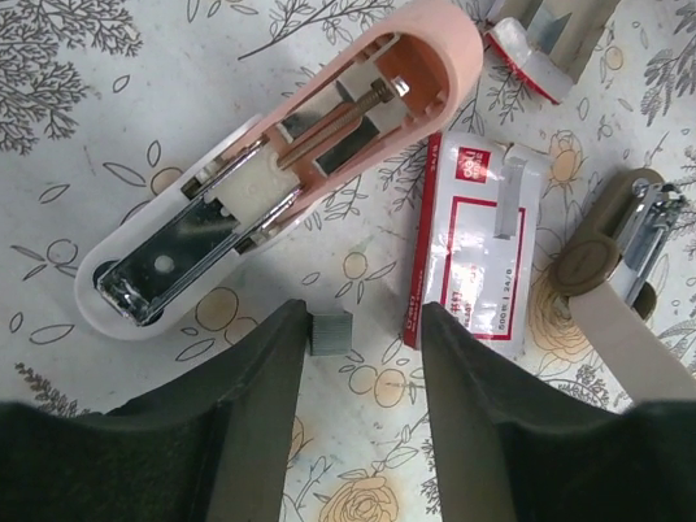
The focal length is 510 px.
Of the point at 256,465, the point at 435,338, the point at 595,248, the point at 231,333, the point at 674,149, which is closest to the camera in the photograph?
the point at 256,465

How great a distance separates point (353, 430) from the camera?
162 mm

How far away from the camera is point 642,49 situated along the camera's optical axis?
0.192 meters

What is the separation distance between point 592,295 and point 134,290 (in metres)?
0.136

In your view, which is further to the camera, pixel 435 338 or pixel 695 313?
pixel 695 313

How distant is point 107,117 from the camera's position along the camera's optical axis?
0.132m

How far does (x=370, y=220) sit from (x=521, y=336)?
62 mm

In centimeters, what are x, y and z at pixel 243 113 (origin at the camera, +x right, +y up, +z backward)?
(-3.0, 4.2, -14.4)

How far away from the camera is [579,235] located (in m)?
0.181

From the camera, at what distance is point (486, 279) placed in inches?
6.13

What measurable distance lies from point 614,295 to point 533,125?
6.6 cm

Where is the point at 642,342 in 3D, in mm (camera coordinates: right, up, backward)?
(80, -22, -134)

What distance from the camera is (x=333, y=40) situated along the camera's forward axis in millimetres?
151

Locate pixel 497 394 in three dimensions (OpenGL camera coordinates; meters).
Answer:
(0.024, -0.021, -0.080)

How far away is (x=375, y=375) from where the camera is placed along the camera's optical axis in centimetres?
16.3

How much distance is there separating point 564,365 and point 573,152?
0.265ft

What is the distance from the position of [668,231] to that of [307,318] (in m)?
0.133

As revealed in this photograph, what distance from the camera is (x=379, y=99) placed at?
0.098 m

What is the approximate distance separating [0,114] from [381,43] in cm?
9.7

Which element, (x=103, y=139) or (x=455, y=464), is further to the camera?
(x=103, y=139)

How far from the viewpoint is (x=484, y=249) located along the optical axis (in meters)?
0.155

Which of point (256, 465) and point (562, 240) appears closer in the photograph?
point (256, 465)

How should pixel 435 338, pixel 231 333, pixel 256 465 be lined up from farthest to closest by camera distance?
pixel 231 333
pixel 435 338
pixel 256 465
